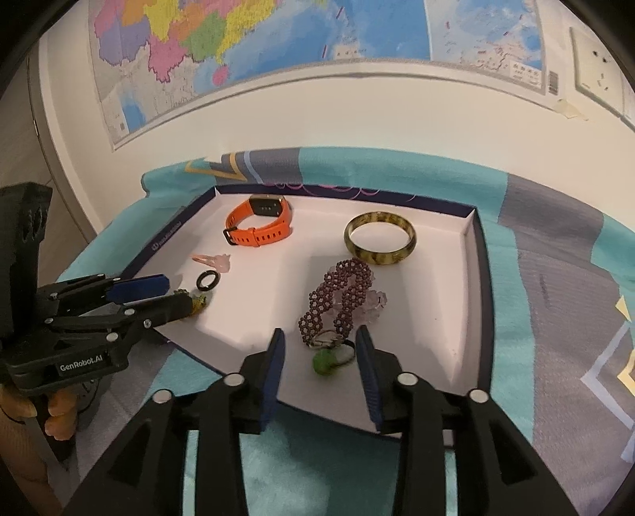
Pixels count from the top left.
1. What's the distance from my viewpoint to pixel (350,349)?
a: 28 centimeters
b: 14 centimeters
b
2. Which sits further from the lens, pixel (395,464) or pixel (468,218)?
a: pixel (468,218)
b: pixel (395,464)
a
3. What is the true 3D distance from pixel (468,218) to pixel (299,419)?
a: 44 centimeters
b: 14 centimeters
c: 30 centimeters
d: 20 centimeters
d
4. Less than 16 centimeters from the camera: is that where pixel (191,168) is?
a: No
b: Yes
a
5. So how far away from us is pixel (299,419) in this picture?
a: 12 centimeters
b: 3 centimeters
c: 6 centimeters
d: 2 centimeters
a
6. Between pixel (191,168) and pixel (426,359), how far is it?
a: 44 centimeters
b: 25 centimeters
a
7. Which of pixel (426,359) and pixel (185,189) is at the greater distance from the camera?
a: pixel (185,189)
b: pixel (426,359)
a
